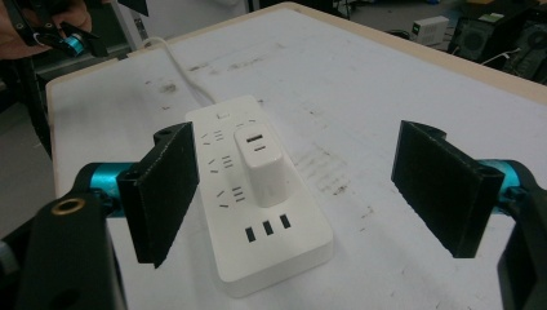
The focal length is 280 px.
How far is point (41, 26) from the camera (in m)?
0.27
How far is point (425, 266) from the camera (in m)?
0.21
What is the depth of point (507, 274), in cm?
6.9
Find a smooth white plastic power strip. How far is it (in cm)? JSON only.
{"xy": [270, 231], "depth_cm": 20.9}
